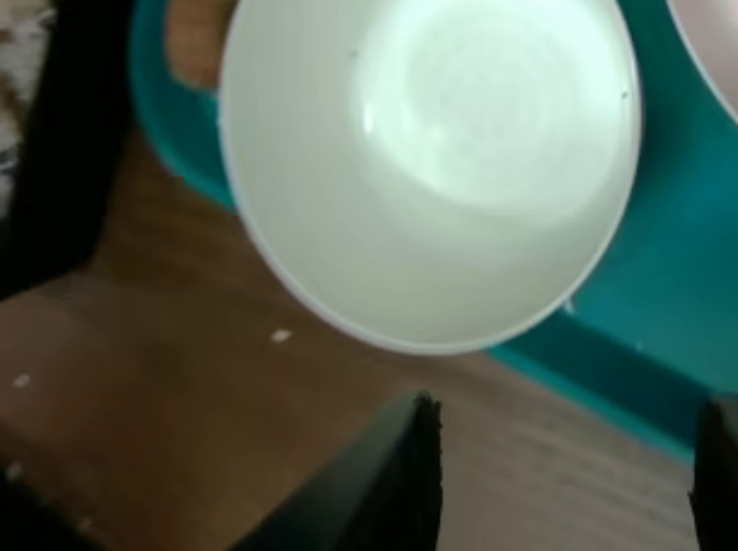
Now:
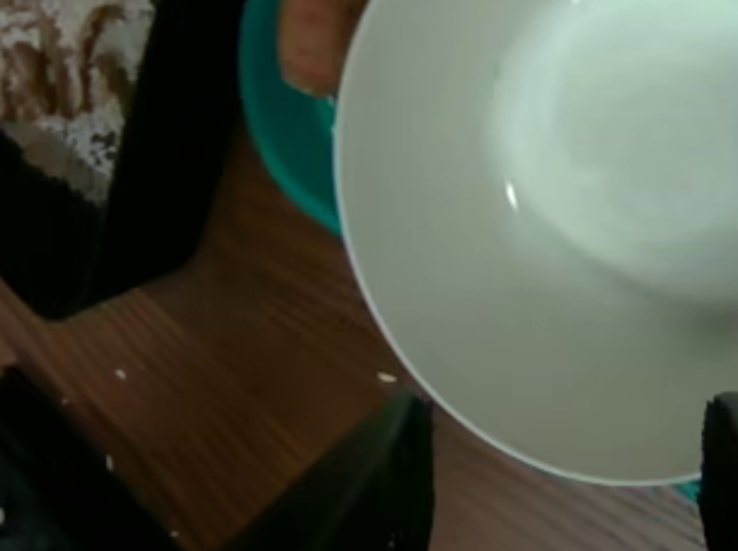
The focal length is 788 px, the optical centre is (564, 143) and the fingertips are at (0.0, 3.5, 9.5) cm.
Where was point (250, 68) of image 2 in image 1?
[140, 73]
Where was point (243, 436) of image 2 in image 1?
[149, 418]
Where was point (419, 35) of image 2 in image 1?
[286, 20]
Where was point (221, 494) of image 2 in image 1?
[131, 479]
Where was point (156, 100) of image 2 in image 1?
[52, 105]
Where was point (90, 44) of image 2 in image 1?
out of view
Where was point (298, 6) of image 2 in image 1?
[182, 10]
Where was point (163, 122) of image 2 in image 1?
[60, 125]
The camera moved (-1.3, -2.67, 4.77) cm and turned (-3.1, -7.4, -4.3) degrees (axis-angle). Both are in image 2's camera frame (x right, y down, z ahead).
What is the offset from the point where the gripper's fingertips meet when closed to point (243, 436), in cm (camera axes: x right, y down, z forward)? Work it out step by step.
Match in image 1: (149, 418)
Lens distortion: small
Corrected for the turn = (149, 418) rotated by (3.1, 7.4, 4.3) degrees = (260, 331)
Shift in y = 331 − 436 = -105 px
Pixels from centre = 331 − 143 = 188 px
Depth = (focal length × move down − pixels from centre × move ahead) ÷ shift = (788 × (-2.67) − 188 × 4.77) ÷ (-105) = (-2103.96 − 896.76) ÷ (-105) = -3000.72 ÷ (-105) = 28.6 cm
Right of the camera ≈ -11.8 cm
Down from the camera ≈ 10.7 cm
Offset = (right, down, depth) − fingertips = (-11.8, 10.7, 28.6) − (0.0, 3.5, 9.5) = (-11.8, 7.2, 19.1) cm
Would the fingertips close on that exact spot? no
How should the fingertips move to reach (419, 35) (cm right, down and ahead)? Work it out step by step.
Match in image 1: (286, 20)
Lens distortion: small
Corrected for the turn = (286, 20) rotated by (3.1, 7.4, 4.3) degrees = (405, -35)
Shift in y = -35 − 35 = -70 px
Pixels from centre = -35 − 143 = -178 px
Depth = (focal length × move down − pixels from centre × move ahead) ÷ shift = (788 × (-2.67) − (-178) × 4.77) ÷ (-70) = (-2103.96 − (-849.06)) ÷ (-70) = -1254.9 ÷ (-70) = 17.9 cm
Right of the camera = (x − centre x) × depth ÷ focal length = (419 − 564) × 17.9 ÷ 788 = -3.3 cm
Down from the camera = (y − centre y) × depth ÷ focal length = (35 − 143) × 17.9 ÷ 788 = -2.5 cm
Offset = (right, down, depth) − fingertips = (-3.3, -2.5, 17.9) − (0.0, 3.5, 9.5) = (-3.3, -6.0, 8.4) cm
Would the fingertips close on that exact spot? no
